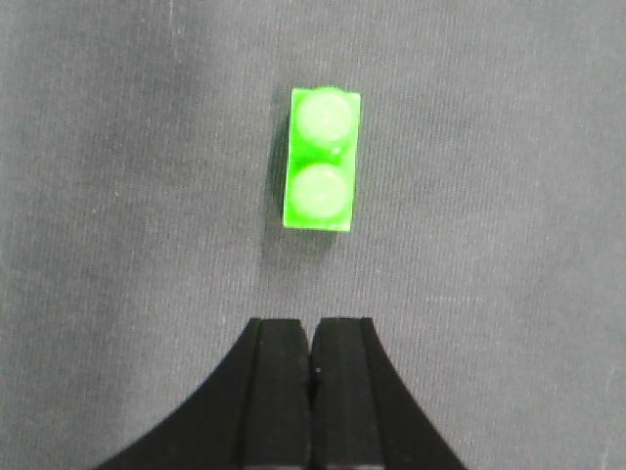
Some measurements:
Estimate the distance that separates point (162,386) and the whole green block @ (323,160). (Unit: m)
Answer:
0.135 m
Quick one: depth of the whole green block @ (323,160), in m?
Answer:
0.210 m
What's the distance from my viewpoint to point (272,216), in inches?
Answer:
9.6 in
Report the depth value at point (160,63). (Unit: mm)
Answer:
234 mm
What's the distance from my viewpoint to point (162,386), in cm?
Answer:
23.8 cm
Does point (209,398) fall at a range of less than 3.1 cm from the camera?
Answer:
nope
